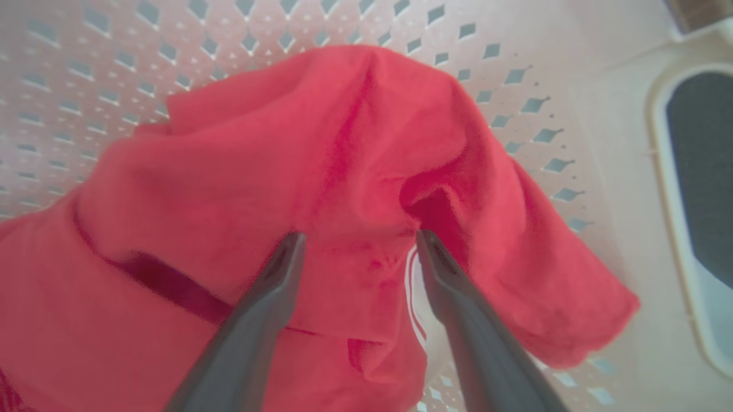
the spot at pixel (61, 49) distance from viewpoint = 3.4 inches.
